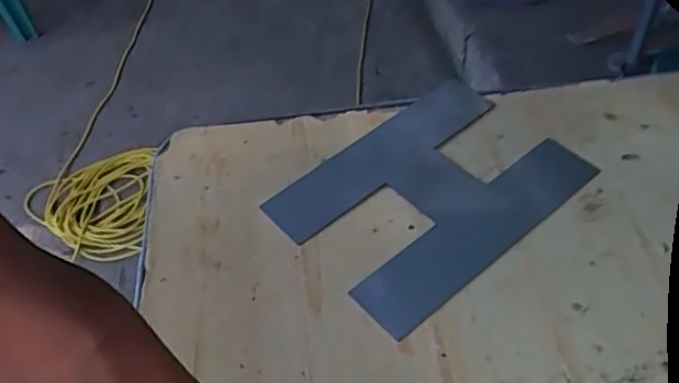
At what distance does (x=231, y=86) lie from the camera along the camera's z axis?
1815 millimetres

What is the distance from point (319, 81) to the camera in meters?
1.78

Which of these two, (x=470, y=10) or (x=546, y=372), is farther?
(x=470, y=10)

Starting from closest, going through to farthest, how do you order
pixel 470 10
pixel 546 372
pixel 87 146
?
1. pixel 546 372
2. pixel 470 10
3. pixel 87 146

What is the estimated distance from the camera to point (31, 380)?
211 mm

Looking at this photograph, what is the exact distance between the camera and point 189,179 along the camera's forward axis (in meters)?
0.60

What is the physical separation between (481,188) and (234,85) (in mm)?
1347

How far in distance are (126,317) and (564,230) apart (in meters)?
0.39

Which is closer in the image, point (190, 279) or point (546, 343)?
point (546, 343)

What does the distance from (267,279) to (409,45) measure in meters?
1.25

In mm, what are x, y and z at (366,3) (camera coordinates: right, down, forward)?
(69, -478, 1690)

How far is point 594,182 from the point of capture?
0.56 metres

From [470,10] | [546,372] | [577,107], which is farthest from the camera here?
[470,10]

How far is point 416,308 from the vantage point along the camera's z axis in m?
0.50

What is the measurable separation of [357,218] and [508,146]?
154mm

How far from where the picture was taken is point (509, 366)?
1.517 ft

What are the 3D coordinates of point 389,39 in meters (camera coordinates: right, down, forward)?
(0.129, -0.391, 1.707)

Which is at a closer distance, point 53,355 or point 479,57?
point 53,355

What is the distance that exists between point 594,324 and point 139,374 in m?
0.35

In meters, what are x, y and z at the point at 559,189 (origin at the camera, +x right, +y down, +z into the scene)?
(0.187, -0.001, 0.565)

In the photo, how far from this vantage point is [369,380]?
1.534 ft

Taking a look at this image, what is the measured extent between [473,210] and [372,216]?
85 millimetres

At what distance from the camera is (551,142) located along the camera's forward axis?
591 mm
